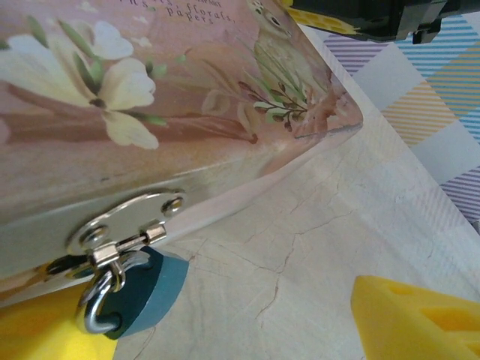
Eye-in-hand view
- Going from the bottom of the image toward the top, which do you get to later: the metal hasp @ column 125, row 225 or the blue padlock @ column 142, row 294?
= the metal hasp
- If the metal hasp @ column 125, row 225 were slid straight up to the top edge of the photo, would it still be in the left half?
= yes
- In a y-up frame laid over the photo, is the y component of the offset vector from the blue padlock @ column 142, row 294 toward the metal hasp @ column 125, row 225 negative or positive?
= positive
